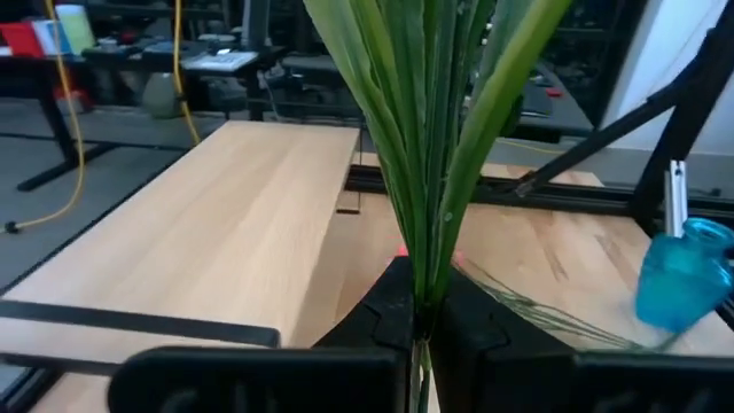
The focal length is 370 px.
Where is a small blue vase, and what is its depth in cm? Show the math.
Position in the image: (684, 285)
Endpoints: (669, 329), (706, 220)
Span in the image = √((706 - 669)² + (329 - 220)²) = 115 px
Physical span ≈ 13.5 cm
Depth = focal length · physical span / span in the image = 370 · 13.5 / 115 = 43.4 cm
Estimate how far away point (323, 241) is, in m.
0.315
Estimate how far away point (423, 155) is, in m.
0.084
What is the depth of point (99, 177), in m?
2.380
